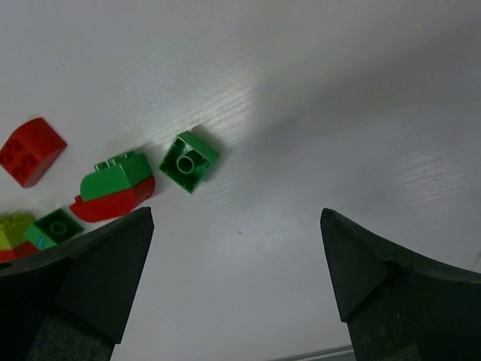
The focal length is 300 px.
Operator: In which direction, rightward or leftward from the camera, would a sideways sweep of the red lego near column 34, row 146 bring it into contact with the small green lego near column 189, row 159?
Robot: rightward
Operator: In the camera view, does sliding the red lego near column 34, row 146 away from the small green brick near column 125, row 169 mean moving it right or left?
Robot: left
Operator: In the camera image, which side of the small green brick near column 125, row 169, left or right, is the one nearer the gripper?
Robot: right
